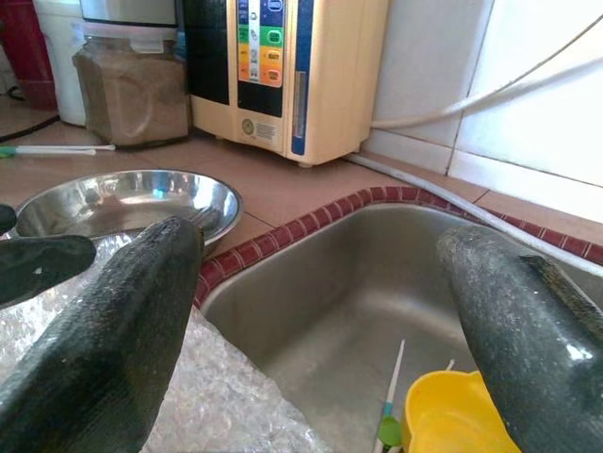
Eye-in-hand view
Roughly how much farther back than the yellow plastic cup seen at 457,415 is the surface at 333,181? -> 5.1 in
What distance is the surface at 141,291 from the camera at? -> 2.6 in
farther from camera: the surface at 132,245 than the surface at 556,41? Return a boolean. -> False
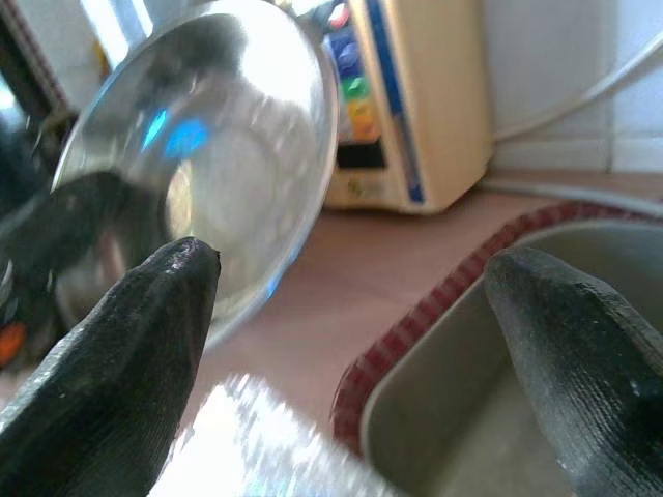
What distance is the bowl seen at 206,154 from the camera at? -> 8.2 in
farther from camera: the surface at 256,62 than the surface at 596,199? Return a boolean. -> False
